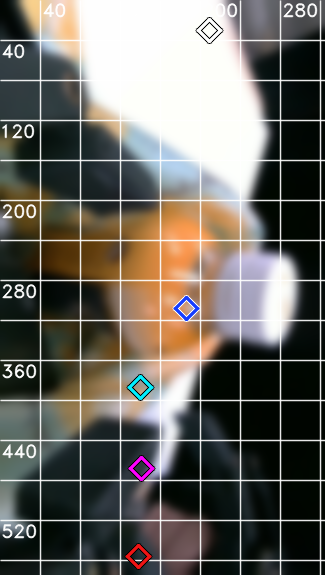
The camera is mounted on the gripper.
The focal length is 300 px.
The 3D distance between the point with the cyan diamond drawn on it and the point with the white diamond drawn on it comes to 15 inches.
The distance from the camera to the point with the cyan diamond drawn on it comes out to 6 inches.
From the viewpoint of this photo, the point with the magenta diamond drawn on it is 3 inches away.
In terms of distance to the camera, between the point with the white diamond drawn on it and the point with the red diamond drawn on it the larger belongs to the point with the white diamond drawn on it.
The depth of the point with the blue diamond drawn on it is 4 inches.
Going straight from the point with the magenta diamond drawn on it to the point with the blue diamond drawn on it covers 2 inches.
